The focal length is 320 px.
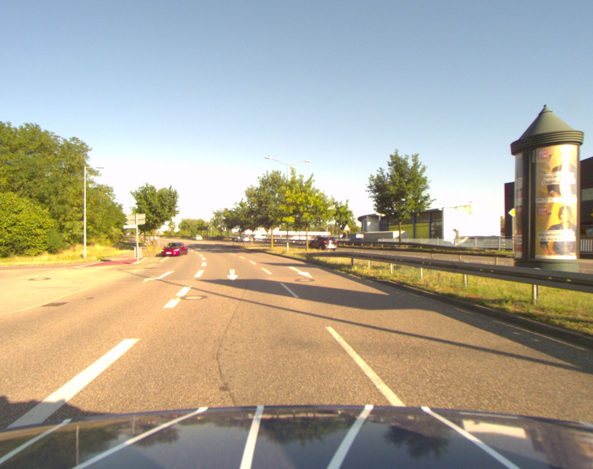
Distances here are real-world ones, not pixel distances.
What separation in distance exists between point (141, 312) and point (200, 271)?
977 centimetres

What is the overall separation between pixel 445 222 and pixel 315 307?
4473 cm

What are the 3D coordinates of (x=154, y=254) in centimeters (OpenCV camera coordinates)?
(-1588, 225, 3397)

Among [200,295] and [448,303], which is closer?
[448,303]

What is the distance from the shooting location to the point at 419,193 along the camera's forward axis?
109 ft

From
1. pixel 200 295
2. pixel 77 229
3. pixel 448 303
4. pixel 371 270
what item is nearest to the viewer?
pixel 448 303

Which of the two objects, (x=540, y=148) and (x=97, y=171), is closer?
(x=540, y=148)

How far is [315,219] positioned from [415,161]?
1196 cm

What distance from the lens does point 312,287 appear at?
446 inches

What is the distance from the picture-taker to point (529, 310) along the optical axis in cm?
694

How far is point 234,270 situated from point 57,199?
2540 centimetres

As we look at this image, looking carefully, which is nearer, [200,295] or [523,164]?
[200,295]

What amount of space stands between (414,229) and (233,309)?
49423 mm

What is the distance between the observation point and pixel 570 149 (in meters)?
10.6

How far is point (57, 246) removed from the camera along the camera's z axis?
27.3 m

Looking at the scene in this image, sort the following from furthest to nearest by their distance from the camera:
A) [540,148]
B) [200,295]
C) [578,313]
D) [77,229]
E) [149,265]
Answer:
[77,229] > [149,265] > [540,148] > [200,295] > [578,313]

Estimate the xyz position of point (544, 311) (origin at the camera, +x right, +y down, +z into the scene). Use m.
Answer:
(4.67, 1.49, 6.70)

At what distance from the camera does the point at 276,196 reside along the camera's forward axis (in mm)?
39741

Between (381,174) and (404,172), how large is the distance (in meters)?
2.16

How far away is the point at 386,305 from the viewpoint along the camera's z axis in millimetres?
8372

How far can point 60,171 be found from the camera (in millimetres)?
35220

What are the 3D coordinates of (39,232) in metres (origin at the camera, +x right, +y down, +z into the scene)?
(-22.81, -0.18, 25.99)

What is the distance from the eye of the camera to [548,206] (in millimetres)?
10578
